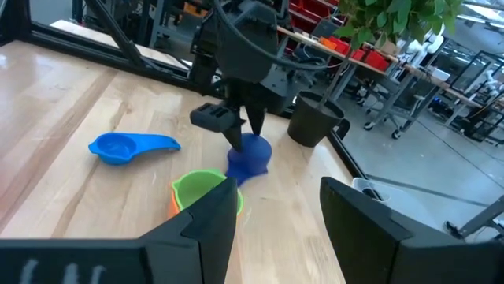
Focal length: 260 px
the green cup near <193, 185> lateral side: left
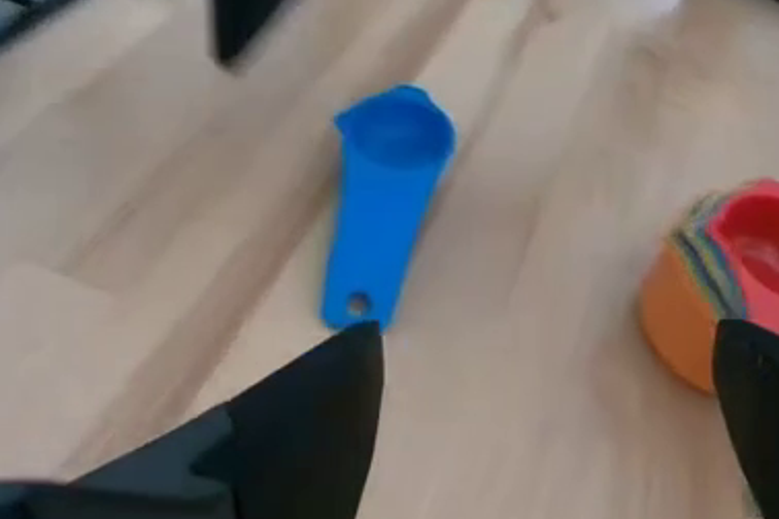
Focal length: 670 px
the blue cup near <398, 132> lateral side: left
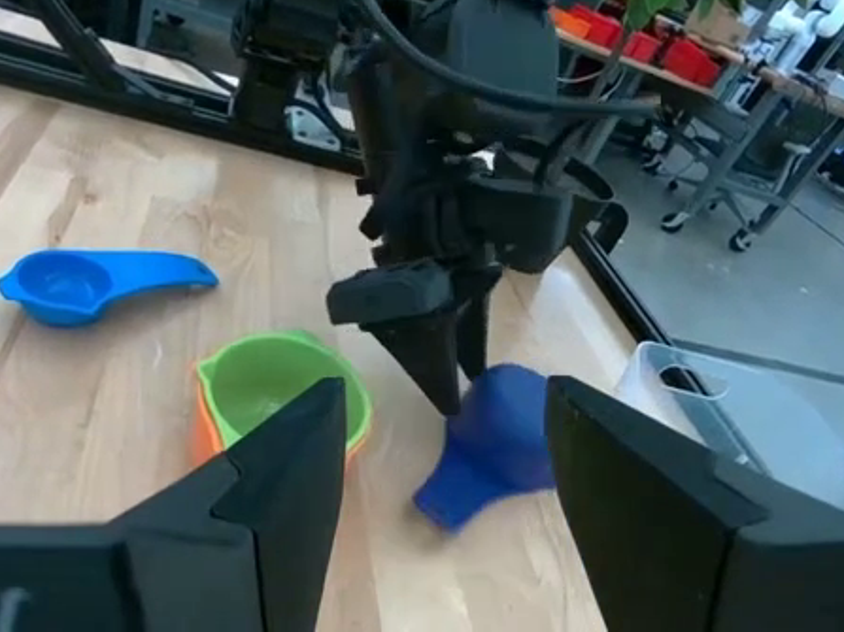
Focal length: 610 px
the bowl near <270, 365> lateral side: left
